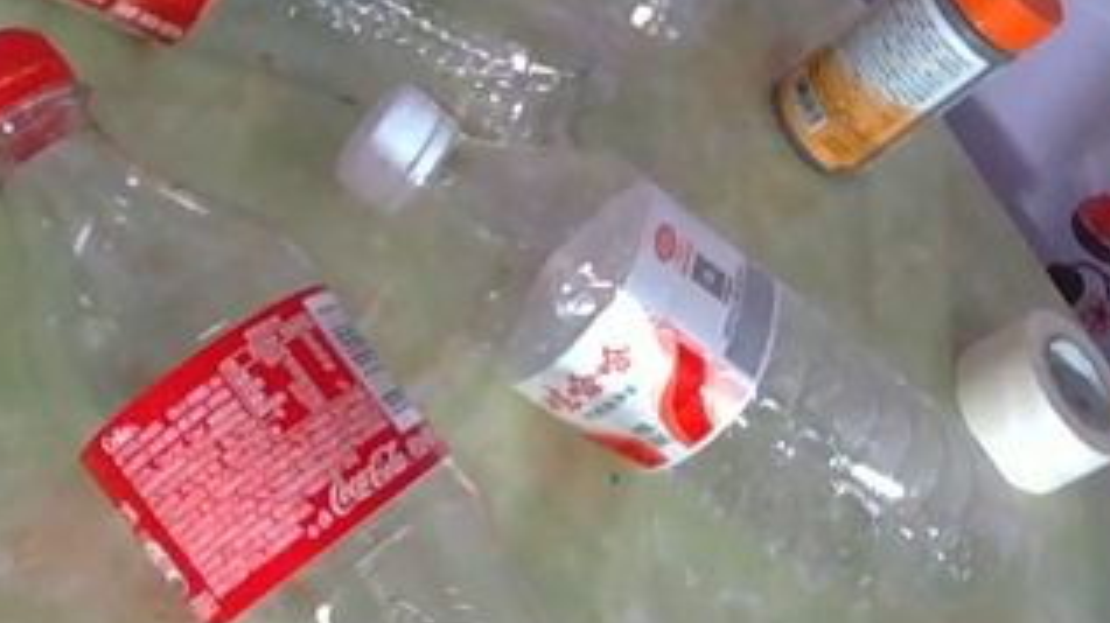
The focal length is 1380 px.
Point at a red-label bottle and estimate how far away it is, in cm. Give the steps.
Location: (260, 463)
Edge pixels: (197, 608), (434, 434)
Size in pixels = √((434 − 197)² + (608 − 434)²) = 294 px
Real size ≈ 5.8 cm
Depth = focal length × real size / size in pixels = 1380 × 5.8 / 294 = 27.2 cm
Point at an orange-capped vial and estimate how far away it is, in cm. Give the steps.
Location: (915, 50)
Edge pixels: (875, 0), (954, 103)
Size in pixels = √((954 − 875)² + (103 − 0)²) = 130 px
Real size ≈ 5.0 cm
Depth = focal length × real size / size in pixels = 1380 × 5.0 / 130 = 53.1 cm
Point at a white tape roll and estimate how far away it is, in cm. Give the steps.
Location: (1034, 400)
Edge pixels: (996, 329), (1086, 475)
Size in pixels = √((1086 − 996)² + (475 − 329)²) = 172 px
Real size ≈ 6.7 cm
Depth = focal length × real size / size in pixels = 1380 × 6.7 / 172 = 53.8 cm
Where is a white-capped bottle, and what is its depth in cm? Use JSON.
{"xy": [656, 344], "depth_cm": 36.2}
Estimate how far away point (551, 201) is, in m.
0.377
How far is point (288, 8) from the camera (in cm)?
35.1
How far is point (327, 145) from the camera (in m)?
0.394
